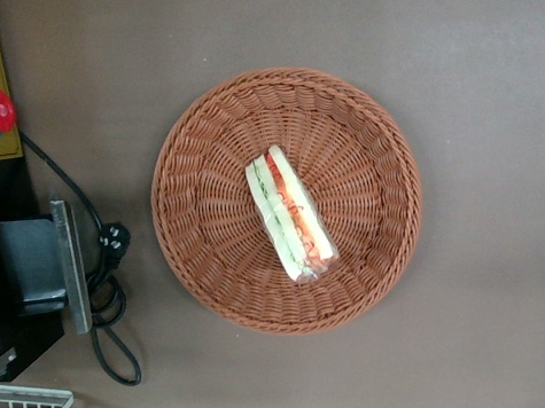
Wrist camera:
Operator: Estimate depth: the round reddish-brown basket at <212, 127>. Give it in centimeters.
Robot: It's about 48.3 centimeters away.
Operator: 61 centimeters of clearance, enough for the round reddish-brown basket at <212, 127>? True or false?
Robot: true
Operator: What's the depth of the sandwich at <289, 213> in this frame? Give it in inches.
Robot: The camera is 17.5 inches from the sandwich at <289, 213>.
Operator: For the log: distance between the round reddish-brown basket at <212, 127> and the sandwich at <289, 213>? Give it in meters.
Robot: Around 0.137 meters.
